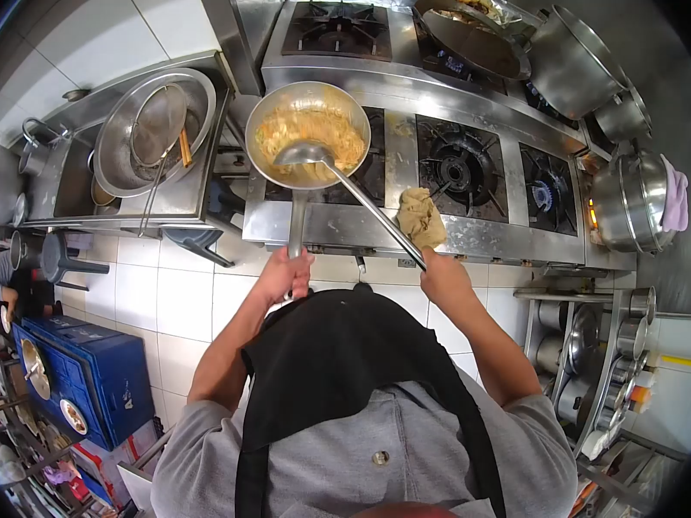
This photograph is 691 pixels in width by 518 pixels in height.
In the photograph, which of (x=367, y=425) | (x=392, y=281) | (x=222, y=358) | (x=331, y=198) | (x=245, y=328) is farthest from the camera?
(x=392, y=281)

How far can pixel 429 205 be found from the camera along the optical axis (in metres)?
0.65

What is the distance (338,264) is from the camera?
1405mm

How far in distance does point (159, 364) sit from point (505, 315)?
2238 mm

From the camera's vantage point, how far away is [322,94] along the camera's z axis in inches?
23.24

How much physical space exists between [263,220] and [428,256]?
408 millimetres

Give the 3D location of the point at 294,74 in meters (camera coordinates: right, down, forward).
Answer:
(-0.159, -0.599, 0.697)

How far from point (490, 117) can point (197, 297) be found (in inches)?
64.45

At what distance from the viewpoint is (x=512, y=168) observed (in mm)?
708

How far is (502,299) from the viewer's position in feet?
4.89

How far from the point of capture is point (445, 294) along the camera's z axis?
0.42 metres

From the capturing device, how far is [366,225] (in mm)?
665

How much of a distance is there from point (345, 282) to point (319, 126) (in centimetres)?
99.1

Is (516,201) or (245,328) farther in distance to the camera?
(516,201)

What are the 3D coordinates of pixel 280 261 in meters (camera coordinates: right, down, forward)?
(-0.114, 0.005, 0.459)

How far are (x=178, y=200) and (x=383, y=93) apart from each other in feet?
2.13

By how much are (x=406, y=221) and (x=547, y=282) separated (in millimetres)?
1553

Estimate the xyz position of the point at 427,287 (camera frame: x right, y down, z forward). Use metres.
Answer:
(0.146, 0.050, 0.453)

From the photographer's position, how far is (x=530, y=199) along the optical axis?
0.71m

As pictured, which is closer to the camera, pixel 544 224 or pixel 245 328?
pixel 245 328

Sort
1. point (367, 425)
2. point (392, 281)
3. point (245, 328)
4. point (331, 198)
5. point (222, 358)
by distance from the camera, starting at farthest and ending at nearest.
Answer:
1. point (392, 281)
2. point (331, 198)
3. point (245, 328)
4. point (222, 358)
5. point (367, 425)

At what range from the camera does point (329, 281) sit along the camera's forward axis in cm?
143.5
